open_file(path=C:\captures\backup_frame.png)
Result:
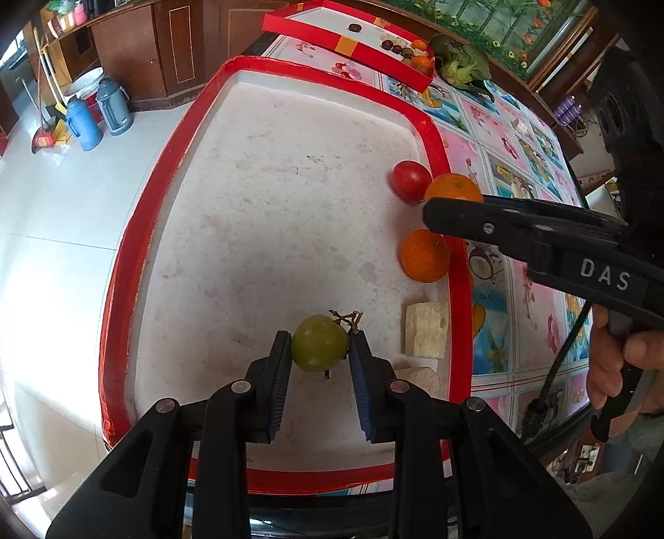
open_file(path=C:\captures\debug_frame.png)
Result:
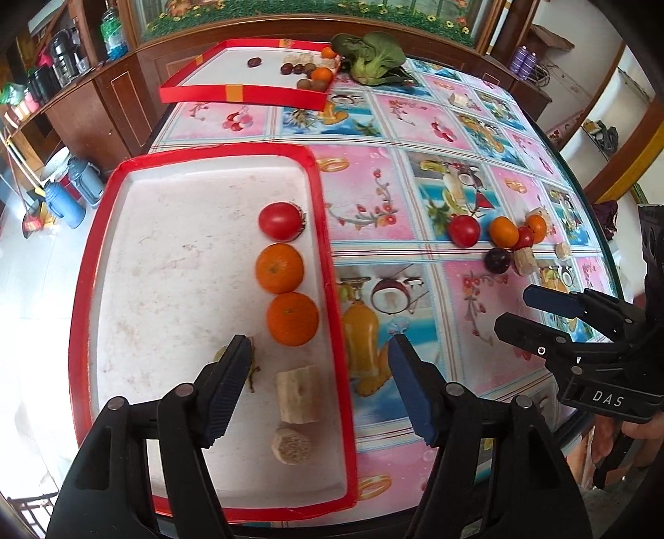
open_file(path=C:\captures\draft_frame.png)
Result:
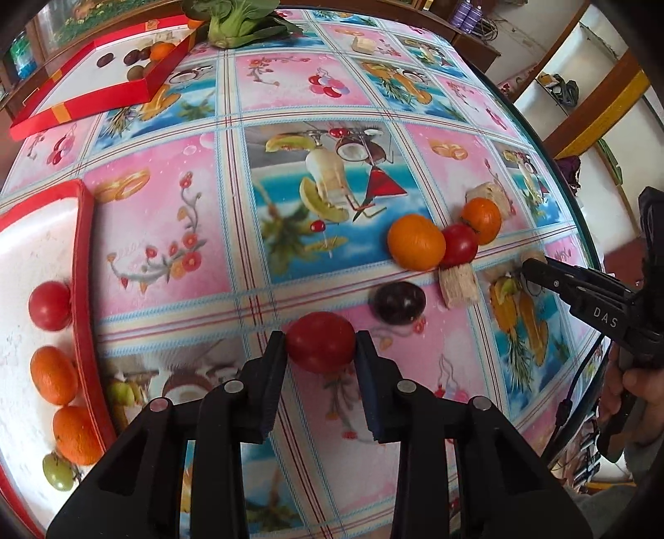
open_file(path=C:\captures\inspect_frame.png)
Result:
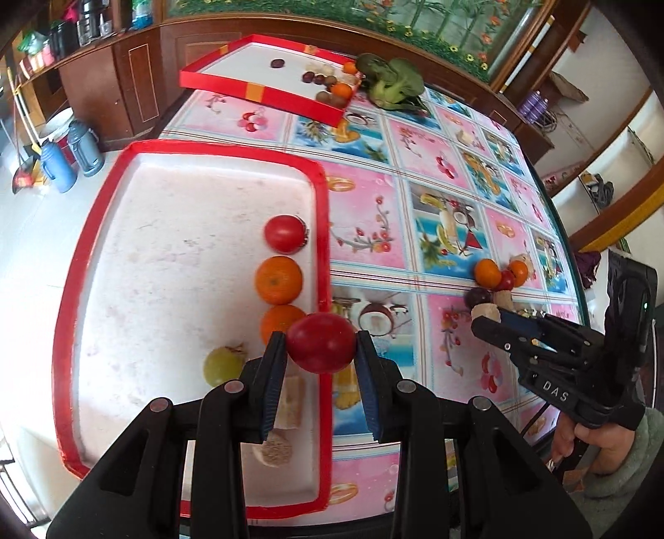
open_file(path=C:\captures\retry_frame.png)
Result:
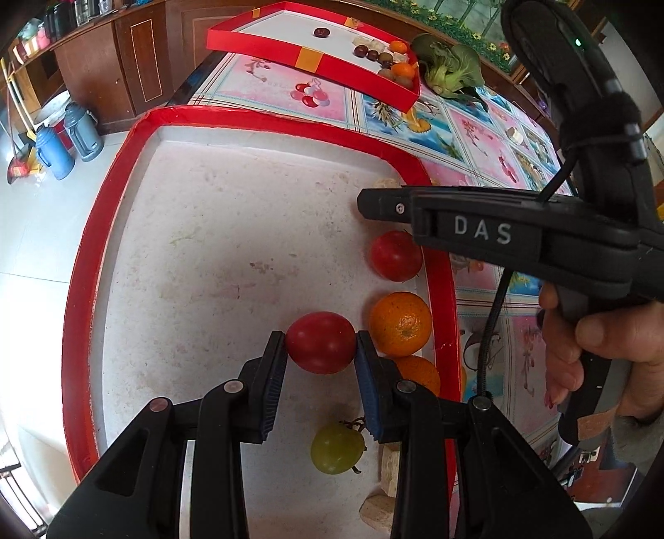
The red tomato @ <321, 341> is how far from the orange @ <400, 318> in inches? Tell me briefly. Straight-line distance, the orange @ <400, 318> to the red tomato @ <321, 341>: 1.7in.
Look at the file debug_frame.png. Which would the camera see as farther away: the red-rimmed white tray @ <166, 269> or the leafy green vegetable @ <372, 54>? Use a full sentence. Measured from the camera, the farther of the red-rimmed white tray @ <166, 269> and the leafy green vegetable @ <372, 54> is the leafy green vegetable.
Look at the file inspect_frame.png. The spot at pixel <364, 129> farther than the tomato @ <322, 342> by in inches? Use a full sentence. The camera's distance to the spot at pixel <364, 129> is greater than its distance to the tomato @ <322, 342> by 8.7in.
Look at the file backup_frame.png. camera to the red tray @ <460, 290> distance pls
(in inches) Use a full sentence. The image puts the red tray @ <460, 290> at a depth of 6.2in.
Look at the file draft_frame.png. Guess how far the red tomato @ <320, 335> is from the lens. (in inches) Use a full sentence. The camera is separated from the red tomato @ <320, 335> by 4.2in.
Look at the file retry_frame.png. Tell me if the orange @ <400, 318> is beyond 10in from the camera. Nope.
